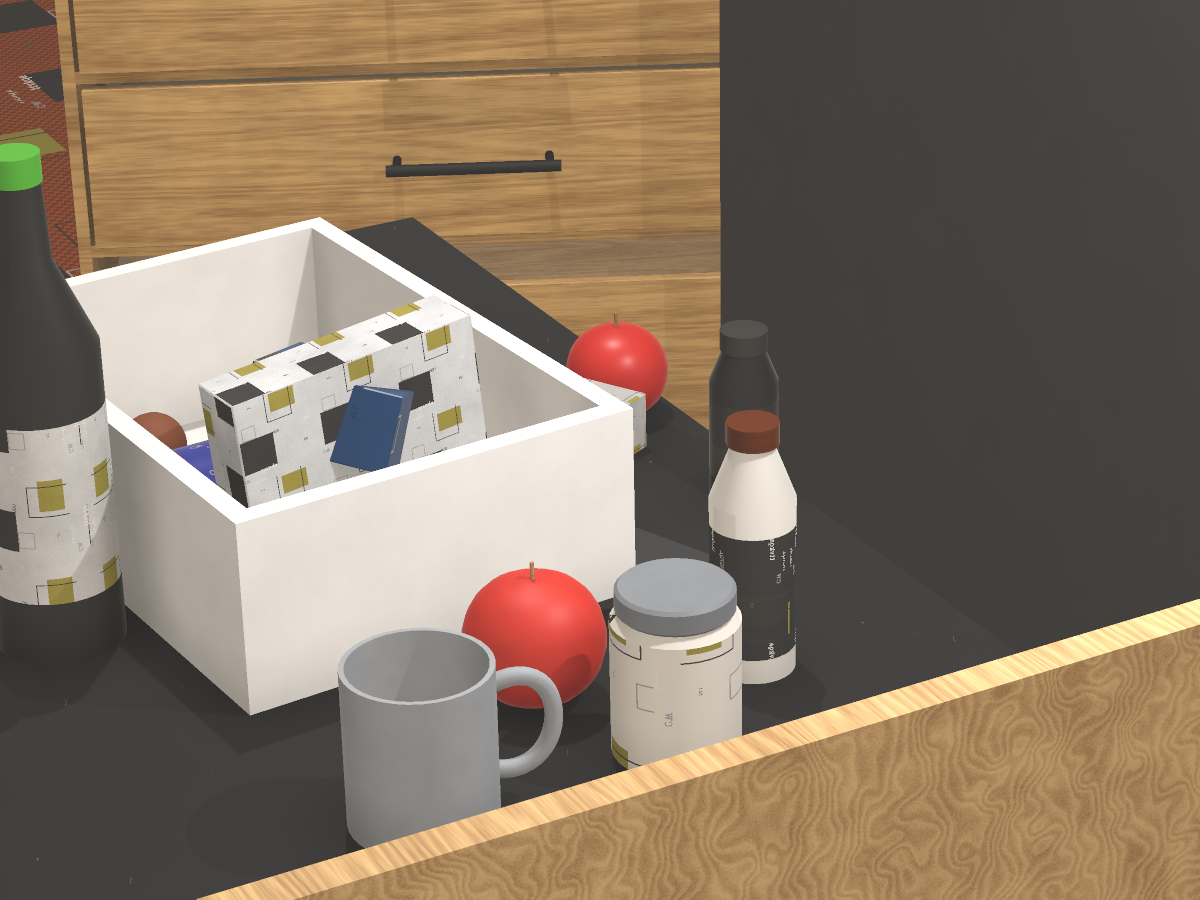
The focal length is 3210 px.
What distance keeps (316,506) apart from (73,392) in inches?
6.00

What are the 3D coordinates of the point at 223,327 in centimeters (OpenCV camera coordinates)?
(-25.0, -8.1, 213.6)

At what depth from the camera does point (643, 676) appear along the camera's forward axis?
5.561 feet

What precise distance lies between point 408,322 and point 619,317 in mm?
1020

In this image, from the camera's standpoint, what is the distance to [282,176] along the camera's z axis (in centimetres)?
292.2

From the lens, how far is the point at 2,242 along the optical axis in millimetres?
1770

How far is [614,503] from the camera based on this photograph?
189.3 cm

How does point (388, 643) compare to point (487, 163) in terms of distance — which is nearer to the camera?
point (388, 643)

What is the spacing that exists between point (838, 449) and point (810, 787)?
1179 mm

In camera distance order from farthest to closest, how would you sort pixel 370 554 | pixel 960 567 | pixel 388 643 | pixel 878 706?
pixel 960 567, pixel 370 554, pixel 388 643, pixel 878 706

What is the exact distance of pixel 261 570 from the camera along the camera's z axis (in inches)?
69.63

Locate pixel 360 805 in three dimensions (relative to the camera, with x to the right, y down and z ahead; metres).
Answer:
(-0.124, 0.184, 1.663)

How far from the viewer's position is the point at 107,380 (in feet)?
6.893

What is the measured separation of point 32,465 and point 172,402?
1.109 ft

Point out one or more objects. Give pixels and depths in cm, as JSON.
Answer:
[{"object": "mug", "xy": [432, 740], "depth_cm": 163.2}]

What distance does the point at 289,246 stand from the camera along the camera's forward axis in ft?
7.029

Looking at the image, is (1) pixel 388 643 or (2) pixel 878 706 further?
(1) pixel 388 643

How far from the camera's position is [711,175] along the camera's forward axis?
115.82 inches
